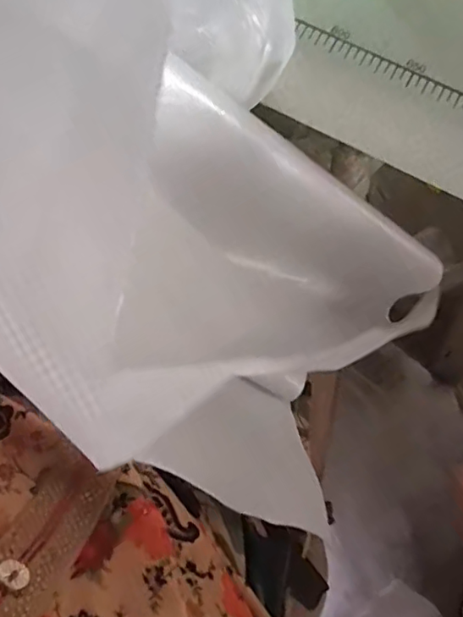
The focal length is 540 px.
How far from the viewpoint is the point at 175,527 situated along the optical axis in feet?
0.86

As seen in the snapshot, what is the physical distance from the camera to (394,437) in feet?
2.71

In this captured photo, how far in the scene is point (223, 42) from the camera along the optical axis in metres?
0.30

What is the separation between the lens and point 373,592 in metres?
0.70

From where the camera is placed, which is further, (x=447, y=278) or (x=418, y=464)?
(x=447, y=278)

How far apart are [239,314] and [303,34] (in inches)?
8.02

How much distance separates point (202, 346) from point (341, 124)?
0.19 meters

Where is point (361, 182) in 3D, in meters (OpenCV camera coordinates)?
(0.119, -0.117, 0.488)

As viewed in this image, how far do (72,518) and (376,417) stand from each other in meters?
0.67

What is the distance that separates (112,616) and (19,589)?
3.6cm

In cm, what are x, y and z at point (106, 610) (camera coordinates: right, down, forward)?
(-4.8, 11.4, 21.8)

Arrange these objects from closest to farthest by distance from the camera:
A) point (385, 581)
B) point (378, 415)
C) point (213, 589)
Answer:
point (213, 589)
point (385, 581)
point (378, 415)

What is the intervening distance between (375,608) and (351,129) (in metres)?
0.59

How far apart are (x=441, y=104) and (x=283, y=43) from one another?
0.10 metres

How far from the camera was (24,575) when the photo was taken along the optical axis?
0.21m

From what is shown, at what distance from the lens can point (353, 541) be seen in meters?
0.74

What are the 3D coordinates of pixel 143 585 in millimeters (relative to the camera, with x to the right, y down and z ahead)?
(-35, 109, 227)

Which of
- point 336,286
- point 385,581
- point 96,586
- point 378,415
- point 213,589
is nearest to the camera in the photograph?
point 96,586

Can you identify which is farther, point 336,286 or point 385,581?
point 385,581

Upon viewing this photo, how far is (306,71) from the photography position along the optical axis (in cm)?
31.2

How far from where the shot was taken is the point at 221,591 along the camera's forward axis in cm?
25.2

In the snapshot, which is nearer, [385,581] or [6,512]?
[6,512]

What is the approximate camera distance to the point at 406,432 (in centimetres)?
83.0
